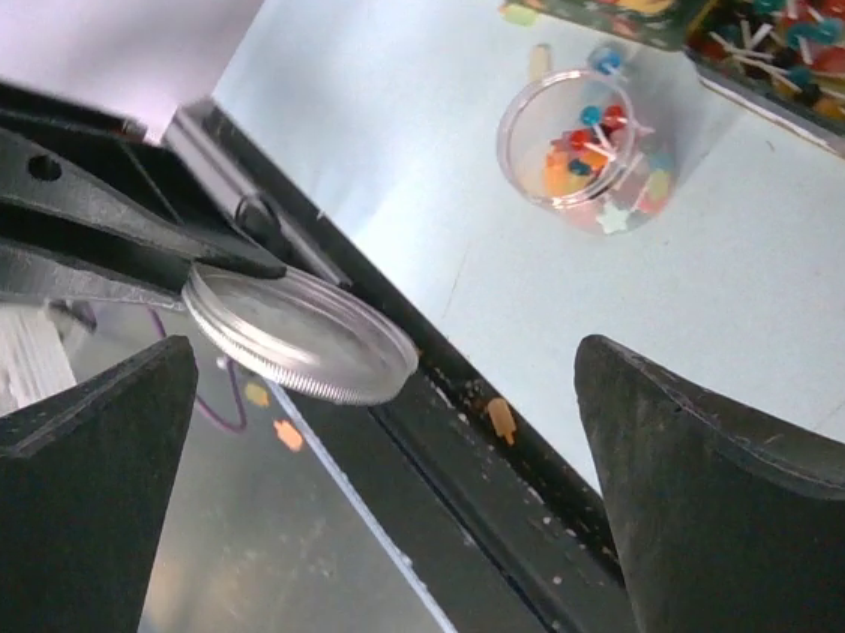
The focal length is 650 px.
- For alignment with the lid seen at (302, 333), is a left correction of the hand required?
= Yep
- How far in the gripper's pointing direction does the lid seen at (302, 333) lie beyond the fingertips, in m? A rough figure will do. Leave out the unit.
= 0.03
